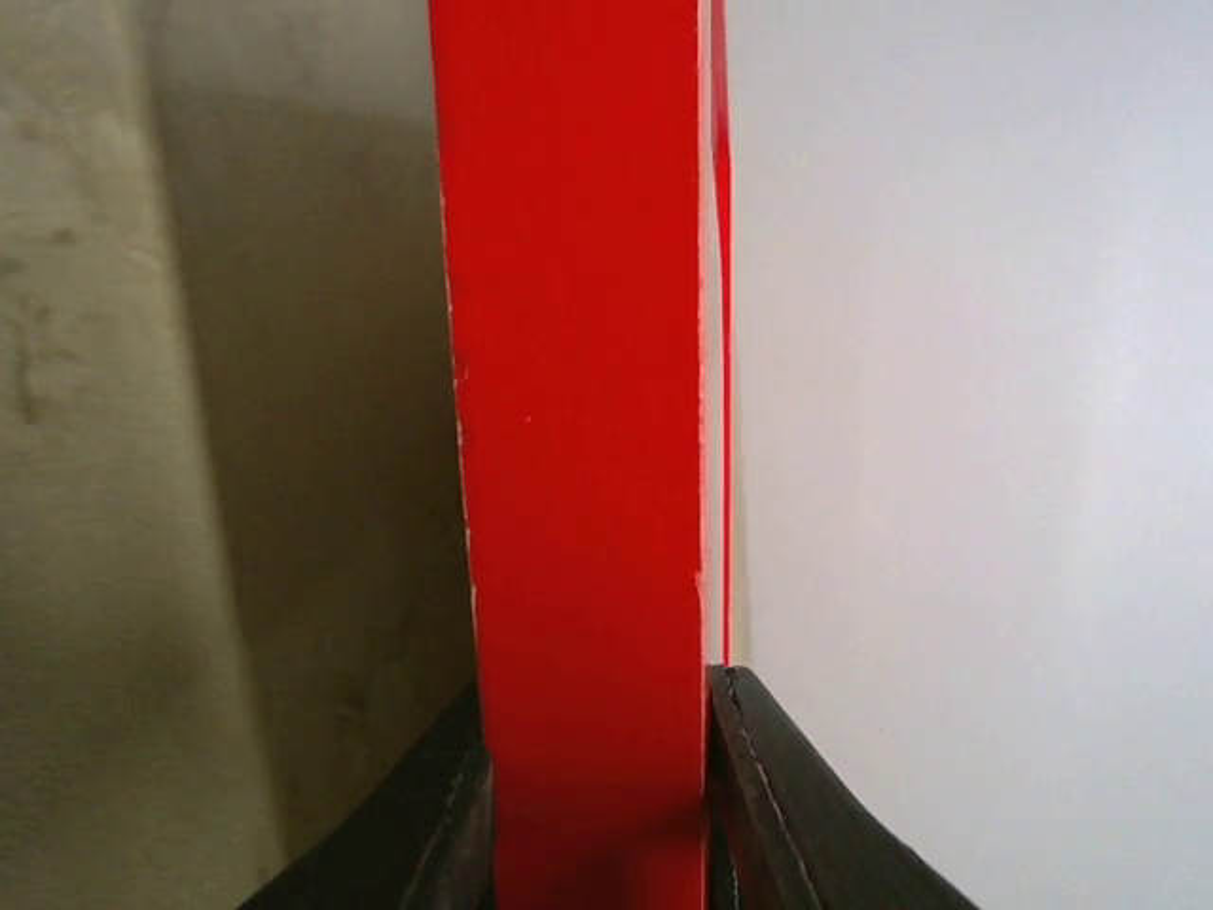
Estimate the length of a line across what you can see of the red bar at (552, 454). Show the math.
True size ≈ 2.1 cm
Endpoints: (462, 455), (704, 454)
Size in pixels = sqrt((704 - 462)^2 + (455 - 454)^2) = 242 px
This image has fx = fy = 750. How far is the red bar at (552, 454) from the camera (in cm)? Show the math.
Depth = focal length * true size / size in pixels = 750 * 2.1 / 242 = 6.5 cm
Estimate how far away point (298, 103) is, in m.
0.150
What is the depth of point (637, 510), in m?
0.066
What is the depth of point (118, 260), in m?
0.114
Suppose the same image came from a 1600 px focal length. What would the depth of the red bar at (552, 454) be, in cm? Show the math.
Depth = focal length * true size / size in pixels = 1600 * 2.1 / 242 = 13.9 cm
